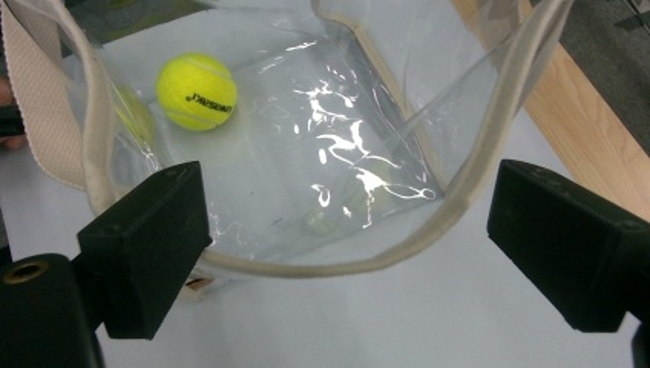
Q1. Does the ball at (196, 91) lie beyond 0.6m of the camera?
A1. Nope

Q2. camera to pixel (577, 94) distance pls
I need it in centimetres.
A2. About 34.8cm

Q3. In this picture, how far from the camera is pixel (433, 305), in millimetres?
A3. About 284mm

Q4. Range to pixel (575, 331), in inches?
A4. About 10.9in

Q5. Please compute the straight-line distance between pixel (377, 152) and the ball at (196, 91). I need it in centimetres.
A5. About 17.1cm

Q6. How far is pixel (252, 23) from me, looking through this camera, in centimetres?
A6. About 36.4cm

